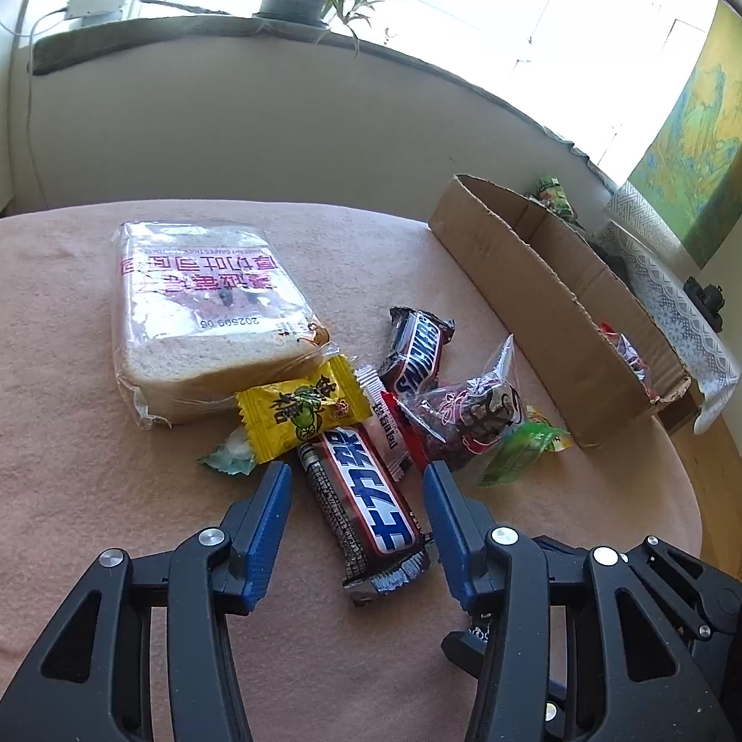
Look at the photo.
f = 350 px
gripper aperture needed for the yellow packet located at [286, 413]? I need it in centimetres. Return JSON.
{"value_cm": 2.3}
